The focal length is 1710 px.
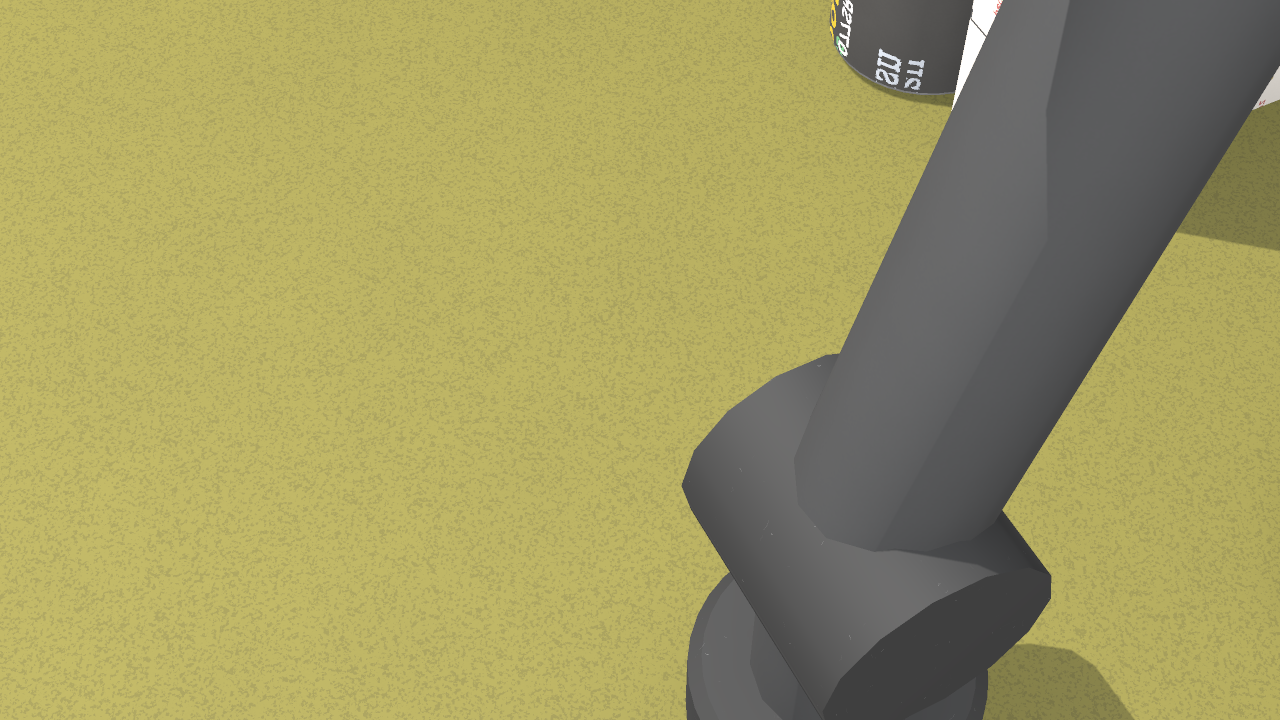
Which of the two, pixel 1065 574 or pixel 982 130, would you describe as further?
pixel 1065 574

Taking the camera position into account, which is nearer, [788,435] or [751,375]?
[788,435]

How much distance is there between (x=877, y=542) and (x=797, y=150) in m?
0.284

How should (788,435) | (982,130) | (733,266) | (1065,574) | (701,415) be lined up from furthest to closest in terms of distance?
(733,266)
(701,415)
(1065,574)
(788,435)
(982,130)

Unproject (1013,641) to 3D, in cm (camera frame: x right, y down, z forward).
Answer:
(9.5, 7.1, 43.4)

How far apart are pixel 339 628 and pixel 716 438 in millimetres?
167

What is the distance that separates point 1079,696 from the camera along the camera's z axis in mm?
518

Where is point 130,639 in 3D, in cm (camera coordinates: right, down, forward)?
(-15.8, 8.7, 53.1)

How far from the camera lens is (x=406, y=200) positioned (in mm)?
636

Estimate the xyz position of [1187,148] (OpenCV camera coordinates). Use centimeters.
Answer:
(9.9, -3.8, 30.9)

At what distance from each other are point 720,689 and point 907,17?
276mm

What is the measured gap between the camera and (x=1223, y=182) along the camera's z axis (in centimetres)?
63.9

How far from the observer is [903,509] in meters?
0.385

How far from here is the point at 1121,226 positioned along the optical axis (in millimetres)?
321

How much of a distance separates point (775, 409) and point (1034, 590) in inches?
2.99

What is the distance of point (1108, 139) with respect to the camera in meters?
0.306

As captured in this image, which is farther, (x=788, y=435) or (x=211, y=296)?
(x=211, y=296)

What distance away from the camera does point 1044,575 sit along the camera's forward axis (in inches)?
16.08

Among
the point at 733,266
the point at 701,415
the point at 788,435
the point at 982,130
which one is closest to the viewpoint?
the point at 982,130

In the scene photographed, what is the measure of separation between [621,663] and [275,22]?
1.042ft

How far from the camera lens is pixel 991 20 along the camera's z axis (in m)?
0.604

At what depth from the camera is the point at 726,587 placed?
50.1 cm

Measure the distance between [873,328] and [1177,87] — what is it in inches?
3.67
